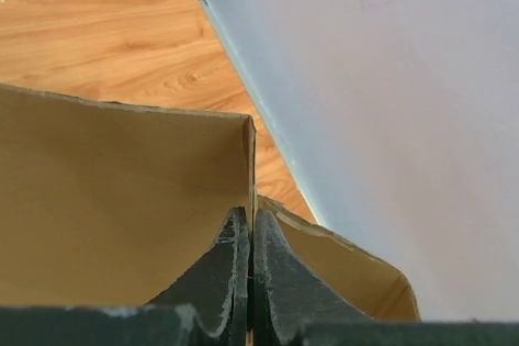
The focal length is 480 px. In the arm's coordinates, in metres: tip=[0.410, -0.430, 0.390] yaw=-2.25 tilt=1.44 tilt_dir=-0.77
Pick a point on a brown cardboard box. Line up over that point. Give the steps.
Brown cardboard box: pixel (38, 198)
Going straight down, the gripper lands at: (115, 289)
Gap right in the image ≈ -0.047 m
Gap up in the image ≈ 0.025 m
Image right, in the arm's axes = (cos(yaw), sin(yaw)) = (cos(-2.25), sin(-2.25)) = (-0.628, -0.778)
Image up, in the arm's axes = (-sin(yaw), cos(yaw)) = (0.778, -0.628)
Move = gap right × image right + gap up × image up = -0.047 × (-0.628, -0.778) + 0.025 × (0.778, -0.628) = (0.049, 0.021) m
New position = tip + move = (0.410, -0.430) + (0.049, 0.021) = (0.459, -0.409) m
Distance to move = √(0.049² + 0.021²) = 0.053 m
Lined up before the move (within 0.02 m)? 0.053 ≥ 0.02, so no
